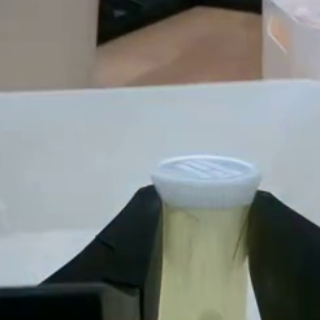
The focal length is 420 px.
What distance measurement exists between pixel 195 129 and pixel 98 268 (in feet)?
0.422

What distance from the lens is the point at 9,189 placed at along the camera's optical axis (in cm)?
19.6

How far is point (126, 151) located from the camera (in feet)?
0.628

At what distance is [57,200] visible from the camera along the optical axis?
0.202 m

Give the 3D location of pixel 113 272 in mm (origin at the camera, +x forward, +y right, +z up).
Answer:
(66, -7, -17)

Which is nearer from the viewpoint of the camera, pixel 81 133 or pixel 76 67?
pixel 81 133

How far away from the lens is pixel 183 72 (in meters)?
0.432

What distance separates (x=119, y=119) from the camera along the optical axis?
0.602 ft

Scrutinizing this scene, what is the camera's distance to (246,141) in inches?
7.61

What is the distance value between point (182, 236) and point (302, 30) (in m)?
0.238

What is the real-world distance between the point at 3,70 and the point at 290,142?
231mm

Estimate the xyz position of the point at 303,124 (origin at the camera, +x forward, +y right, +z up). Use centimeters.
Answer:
(18.9, 6.5, 1.6)

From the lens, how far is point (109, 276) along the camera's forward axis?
6.4 cm

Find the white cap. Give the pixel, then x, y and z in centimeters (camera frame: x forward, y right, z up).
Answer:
(205, 177), at (10.0, 1.1, -0.4)

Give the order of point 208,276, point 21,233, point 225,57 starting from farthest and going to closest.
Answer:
point 225,57 → point 21,233 → point 208,276

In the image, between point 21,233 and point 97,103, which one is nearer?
point 97,103

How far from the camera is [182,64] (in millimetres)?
451
